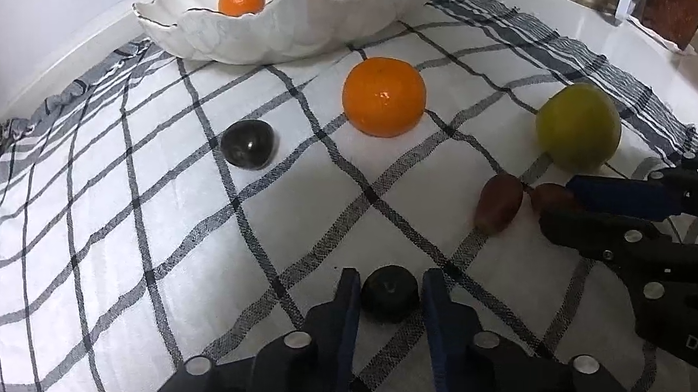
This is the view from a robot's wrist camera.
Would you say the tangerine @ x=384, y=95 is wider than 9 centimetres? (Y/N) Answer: N
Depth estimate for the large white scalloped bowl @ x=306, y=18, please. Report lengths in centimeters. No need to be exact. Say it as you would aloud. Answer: seventeen centimetres
